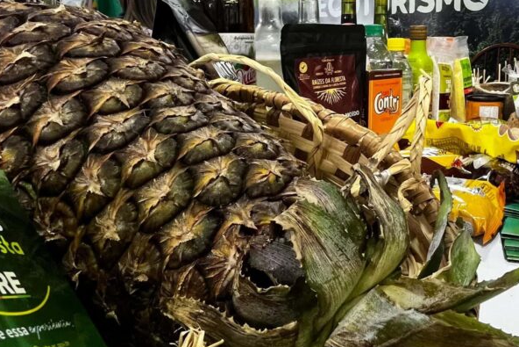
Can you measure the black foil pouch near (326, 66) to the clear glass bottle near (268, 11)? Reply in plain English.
The Euclidean distance from the black foil pouch near (326, 66) to the clear glass bottle near (268, 11) measures 25.7 cm.

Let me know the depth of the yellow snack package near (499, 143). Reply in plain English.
From where the picture was taken, the yellow snack package near (499, 143) is about 117.1 cm away.

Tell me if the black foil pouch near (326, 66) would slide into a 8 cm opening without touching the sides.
nope

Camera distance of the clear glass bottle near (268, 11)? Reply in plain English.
Seen from the camera, the clear glass bottle near (268, 11) lies at a depth of 126.1 cm.

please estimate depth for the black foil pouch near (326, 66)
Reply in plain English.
The black foil pouch near (326, 66) has a depth from the camera of 107.8 cm.

